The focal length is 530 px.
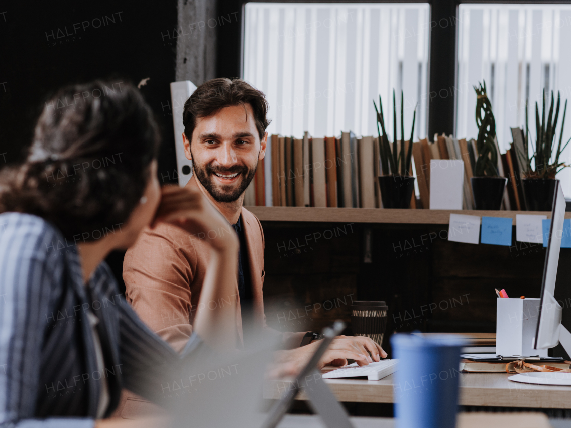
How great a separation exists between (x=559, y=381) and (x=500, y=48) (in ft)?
5.31

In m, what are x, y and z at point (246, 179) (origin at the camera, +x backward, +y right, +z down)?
(-1.81, -0.13, -0.12)

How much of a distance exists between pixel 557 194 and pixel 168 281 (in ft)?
3.24

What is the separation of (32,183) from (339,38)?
6.47 ft

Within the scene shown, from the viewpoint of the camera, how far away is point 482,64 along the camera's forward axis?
2.37 metres

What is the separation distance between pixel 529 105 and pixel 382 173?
824 millimetres

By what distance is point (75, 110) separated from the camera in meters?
0.73

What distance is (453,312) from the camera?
2.28 metres

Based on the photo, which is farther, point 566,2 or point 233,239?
point 566,2

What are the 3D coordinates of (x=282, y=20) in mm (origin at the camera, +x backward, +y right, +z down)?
(-2438, -12, -887)

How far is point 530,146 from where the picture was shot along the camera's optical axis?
6.79 feet

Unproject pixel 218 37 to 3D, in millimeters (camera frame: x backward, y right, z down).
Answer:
(-2414, -304, -803)

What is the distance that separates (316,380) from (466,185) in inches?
57.7

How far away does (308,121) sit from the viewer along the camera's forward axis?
7.88 feet

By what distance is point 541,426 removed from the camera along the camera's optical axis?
2.73 feet

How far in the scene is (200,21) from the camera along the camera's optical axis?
2130 millimetres

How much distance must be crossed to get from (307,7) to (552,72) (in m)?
1.11

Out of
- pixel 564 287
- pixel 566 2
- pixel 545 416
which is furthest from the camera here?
pixel 566 2

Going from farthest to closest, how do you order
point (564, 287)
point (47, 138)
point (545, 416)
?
point (564, 287), point (545, 416), point (47, 138)

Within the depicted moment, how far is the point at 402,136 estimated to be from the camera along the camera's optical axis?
1.95m

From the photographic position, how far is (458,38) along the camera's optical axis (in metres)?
2.37

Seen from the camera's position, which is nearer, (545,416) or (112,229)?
(112,229)

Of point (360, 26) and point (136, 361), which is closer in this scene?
point (136, 361)
